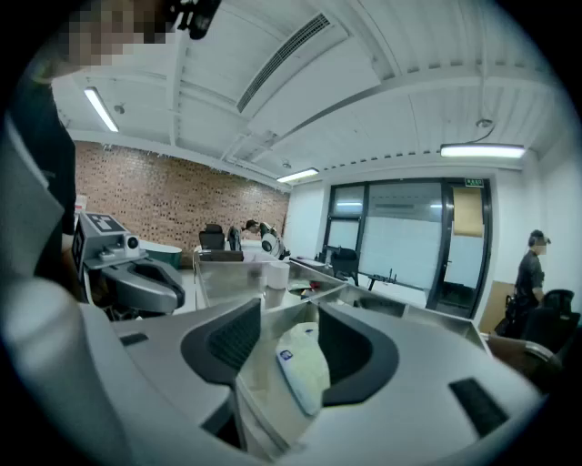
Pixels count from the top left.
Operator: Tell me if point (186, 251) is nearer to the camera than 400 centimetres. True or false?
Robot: true
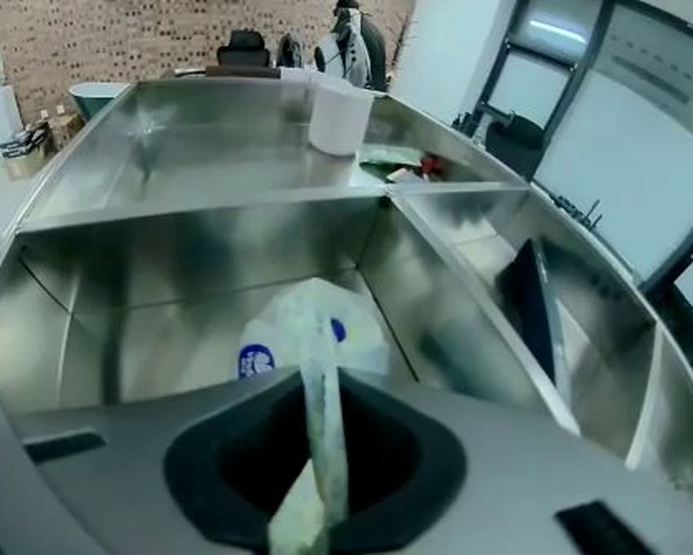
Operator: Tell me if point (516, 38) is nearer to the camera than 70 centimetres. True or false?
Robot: false
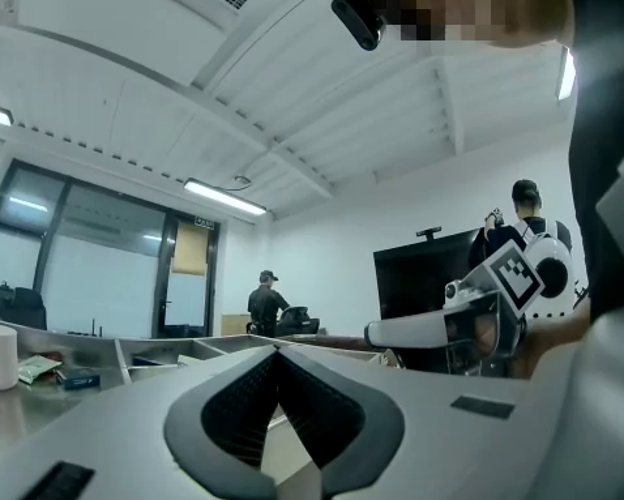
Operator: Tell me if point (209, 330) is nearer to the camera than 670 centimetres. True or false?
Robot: true
